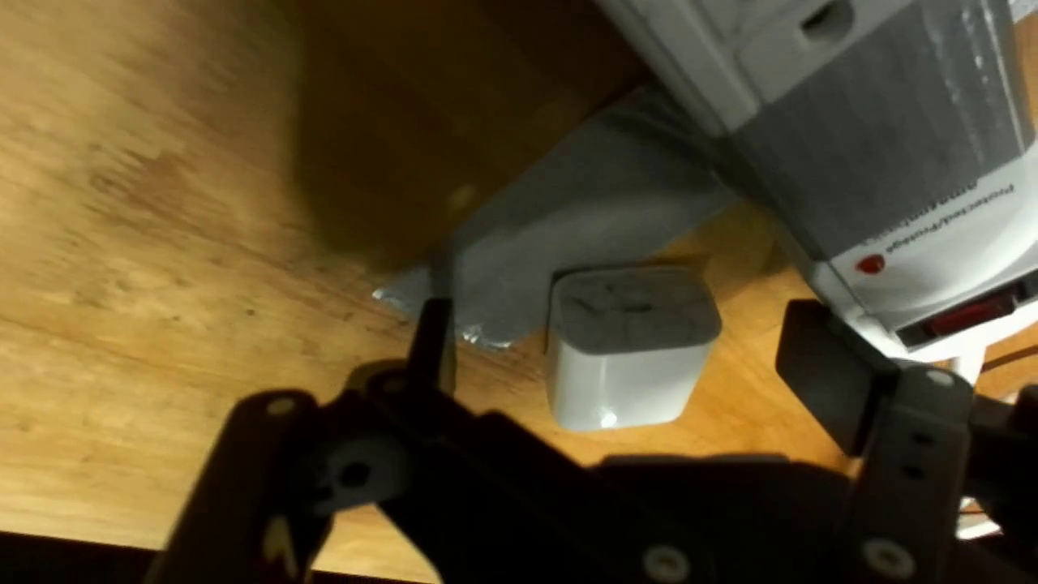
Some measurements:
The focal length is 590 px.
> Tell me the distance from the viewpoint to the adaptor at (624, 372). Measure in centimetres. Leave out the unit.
15.8
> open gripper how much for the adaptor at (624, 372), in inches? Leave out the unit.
1.7
